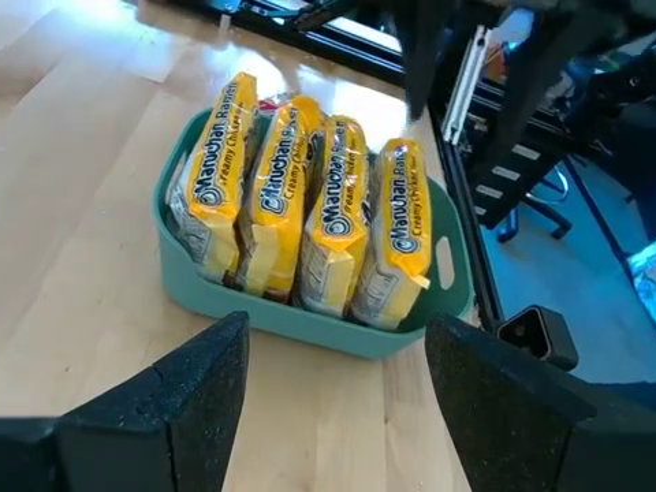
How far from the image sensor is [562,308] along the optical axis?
1854 millimetres

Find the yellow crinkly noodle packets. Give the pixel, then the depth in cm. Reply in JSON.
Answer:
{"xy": [335, 198], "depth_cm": 25.3}

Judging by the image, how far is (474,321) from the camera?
39.6 cm

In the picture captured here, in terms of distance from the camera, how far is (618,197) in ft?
8.964

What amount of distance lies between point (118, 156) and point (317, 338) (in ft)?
0.740

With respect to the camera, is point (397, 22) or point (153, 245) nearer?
point (397, 22)

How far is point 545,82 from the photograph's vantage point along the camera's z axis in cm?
26.4

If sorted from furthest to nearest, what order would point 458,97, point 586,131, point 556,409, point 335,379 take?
point 586,131
point 458,97
point 335,379
point 556,409

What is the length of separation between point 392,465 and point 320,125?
0.737 feet

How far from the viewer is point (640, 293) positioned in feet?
7.081

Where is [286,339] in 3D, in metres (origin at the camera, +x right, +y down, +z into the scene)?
(-0.030, 0.066, 0.308)

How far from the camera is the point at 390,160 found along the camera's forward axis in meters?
0.306

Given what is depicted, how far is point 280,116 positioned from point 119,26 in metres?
0.332

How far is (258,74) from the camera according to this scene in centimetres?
52.7

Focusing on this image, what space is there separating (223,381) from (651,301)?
2.511 meters

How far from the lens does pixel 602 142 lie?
28.28 inches

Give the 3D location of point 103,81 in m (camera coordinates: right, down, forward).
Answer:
(-0.218, -0.160, 0.412)

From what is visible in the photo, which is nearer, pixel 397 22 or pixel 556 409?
pixel 556 409
